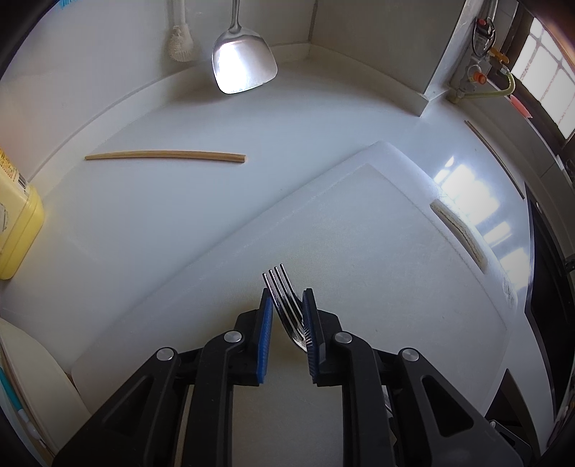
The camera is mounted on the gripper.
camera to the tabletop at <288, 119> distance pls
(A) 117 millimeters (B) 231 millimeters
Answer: (B)
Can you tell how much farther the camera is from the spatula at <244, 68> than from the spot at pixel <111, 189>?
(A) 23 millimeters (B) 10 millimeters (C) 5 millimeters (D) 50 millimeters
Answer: (D)
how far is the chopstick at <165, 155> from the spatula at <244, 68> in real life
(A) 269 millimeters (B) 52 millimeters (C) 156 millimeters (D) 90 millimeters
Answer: (C)
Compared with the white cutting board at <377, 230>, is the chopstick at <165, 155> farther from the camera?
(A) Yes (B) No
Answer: (A)
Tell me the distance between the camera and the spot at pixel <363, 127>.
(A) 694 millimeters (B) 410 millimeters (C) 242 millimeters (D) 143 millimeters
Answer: (C)
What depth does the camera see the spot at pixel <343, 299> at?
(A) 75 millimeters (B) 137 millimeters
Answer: (B)
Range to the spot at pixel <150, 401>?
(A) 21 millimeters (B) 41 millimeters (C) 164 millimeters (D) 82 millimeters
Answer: (B)
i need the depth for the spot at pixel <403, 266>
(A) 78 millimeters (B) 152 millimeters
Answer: (B)
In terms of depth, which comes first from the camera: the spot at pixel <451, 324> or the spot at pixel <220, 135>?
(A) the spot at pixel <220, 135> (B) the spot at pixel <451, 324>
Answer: (B)
